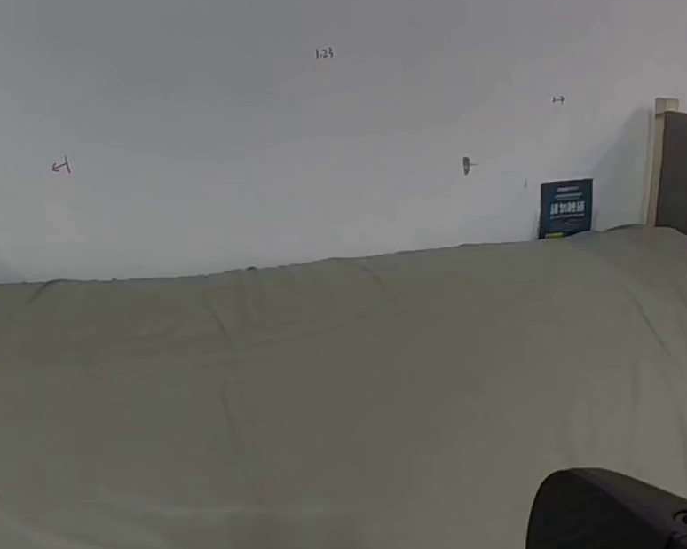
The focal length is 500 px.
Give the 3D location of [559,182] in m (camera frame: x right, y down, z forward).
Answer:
(0.600, -0.238, 1.308)

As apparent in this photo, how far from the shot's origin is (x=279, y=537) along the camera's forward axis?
0.465m

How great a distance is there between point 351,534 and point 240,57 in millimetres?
971

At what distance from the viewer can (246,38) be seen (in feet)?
3.373

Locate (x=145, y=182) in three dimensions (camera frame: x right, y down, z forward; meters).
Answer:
(-0.462, -0.215, 1.103)

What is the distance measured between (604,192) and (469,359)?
883mm

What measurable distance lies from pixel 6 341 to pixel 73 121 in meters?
0.545

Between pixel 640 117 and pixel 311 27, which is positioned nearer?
pixel 311 27

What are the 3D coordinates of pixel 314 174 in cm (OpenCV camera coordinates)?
(-6.5, -23.5, 117.2)

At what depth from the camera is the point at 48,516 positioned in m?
0.449

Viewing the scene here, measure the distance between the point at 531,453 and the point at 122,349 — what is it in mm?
637

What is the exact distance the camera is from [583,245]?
1.191m

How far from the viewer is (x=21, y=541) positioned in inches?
16.16

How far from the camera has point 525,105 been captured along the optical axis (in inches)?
47.76

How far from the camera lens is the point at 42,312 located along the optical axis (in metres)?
0.893

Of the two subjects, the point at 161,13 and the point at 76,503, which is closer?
the point at 76,503

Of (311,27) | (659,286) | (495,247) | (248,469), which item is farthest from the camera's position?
(495,247)

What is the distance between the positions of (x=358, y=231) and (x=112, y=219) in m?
0.605

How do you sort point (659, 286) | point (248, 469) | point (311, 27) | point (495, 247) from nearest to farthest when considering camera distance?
point (248, 469) → point (659, 286) → point (311, 27) → point (495, 247)

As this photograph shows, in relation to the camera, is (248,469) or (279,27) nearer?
(248,469)

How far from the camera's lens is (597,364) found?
0.721 metres

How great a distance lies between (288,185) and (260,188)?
0.068m

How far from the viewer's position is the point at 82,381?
689mm
